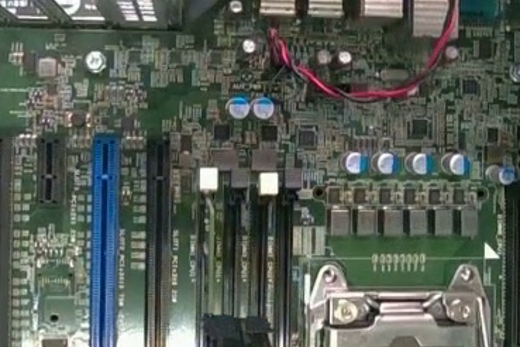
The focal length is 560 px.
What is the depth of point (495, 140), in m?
0.223
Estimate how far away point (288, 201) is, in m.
0.209
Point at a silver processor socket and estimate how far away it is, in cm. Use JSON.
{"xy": [403, 325], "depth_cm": 21.3}
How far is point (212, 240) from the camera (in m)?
0.215
